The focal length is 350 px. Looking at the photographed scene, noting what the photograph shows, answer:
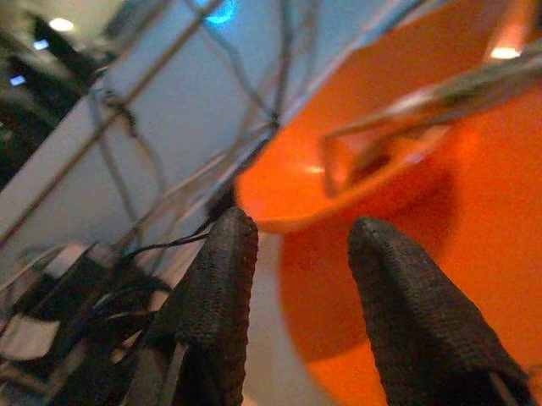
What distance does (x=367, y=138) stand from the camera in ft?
0.849

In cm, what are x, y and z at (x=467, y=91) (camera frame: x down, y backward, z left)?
(-4.1, -12.2, -6.9)

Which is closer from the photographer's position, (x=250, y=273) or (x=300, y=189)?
(x=250, y=273)

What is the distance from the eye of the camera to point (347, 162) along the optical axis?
266mm

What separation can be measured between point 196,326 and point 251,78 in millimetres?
436

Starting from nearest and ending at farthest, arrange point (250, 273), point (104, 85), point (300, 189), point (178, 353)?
1. point (178, 353)
2. point (250, 273)
3. point (300, 189)
4. point (104, 85)

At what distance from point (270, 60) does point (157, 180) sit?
0.227 m

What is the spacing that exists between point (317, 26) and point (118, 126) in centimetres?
29.3

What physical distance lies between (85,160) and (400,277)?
0.485 metres

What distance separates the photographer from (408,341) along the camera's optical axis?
0.214 feet

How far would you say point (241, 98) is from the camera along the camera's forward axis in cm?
45.9

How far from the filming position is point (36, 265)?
1.559 feet

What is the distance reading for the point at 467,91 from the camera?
12.2cm

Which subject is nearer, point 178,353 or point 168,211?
point 178,353

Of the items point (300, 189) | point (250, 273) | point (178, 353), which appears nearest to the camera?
point (178, 353)

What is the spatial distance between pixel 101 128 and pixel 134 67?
0.301 feet

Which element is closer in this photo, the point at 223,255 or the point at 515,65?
the point at 223,255

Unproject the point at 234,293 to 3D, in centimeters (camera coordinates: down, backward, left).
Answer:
(1.8, -6.9, 0.8)

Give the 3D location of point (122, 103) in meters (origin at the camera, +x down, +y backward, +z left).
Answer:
(-0.131, -0.436, 0.197)

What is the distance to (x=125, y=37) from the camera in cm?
40.1

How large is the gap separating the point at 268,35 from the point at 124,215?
1.039 feet

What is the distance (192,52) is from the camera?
0.429 meters

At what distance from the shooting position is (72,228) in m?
0.489
